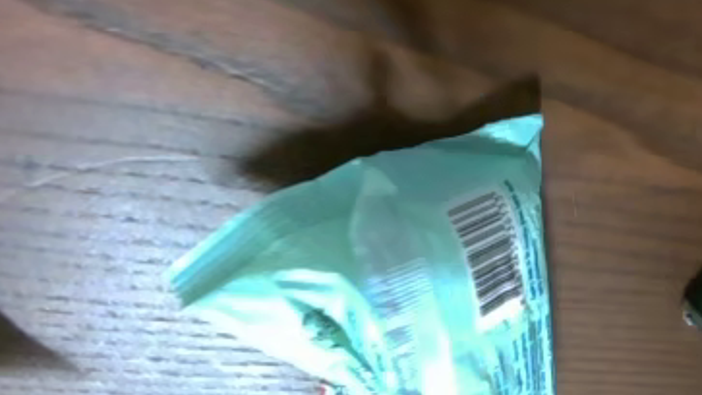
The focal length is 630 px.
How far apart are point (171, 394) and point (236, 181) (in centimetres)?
6.0

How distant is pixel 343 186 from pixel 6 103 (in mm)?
69

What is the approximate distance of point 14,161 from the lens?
140mm

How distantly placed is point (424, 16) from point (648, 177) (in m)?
0.067

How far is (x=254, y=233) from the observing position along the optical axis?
4.81 inches

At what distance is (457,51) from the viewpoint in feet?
0.442

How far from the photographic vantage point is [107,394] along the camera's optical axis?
6.37 inches

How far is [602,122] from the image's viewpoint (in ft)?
0.463

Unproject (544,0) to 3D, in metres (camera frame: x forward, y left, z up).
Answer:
(0.131, -0.041, 0.041)

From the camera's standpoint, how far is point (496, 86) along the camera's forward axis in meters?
0.137

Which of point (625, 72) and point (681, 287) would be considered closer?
point (625, 72)

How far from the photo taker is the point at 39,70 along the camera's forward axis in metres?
0.134

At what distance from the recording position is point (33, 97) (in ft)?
0.445

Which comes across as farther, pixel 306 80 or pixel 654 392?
pixel 654 392

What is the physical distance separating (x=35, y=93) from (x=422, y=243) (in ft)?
0.269

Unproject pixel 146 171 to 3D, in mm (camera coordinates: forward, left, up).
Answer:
(142, 43, 5)

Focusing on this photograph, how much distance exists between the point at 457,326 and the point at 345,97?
0.054 m

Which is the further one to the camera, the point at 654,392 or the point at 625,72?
the point at 654,392

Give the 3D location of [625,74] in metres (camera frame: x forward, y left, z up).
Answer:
(0.137, -0.062, 0.028)

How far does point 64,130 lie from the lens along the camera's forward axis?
13.8cm
